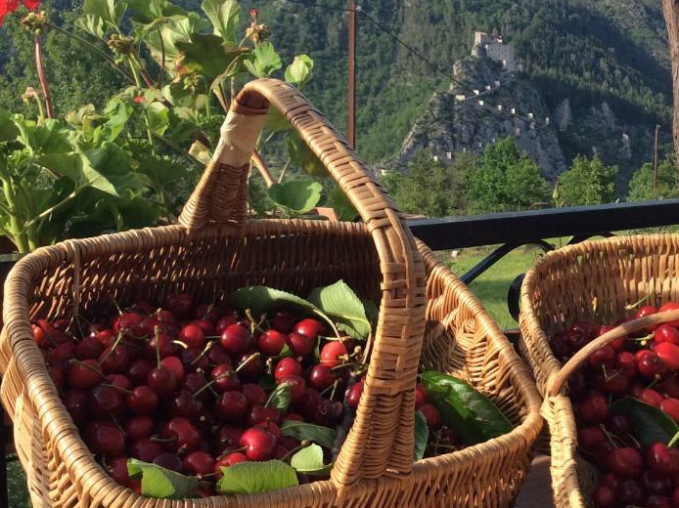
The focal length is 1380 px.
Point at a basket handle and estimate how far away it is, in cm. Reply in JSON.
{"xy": [391, 246], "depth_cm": 99.7}
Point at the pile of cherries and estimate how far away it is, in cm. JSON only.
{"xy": [206, 384], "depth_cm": 114.1}
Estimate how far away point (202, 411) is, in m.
1.13
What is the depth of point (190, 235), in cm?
129.8
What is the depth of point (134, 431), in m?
1.09
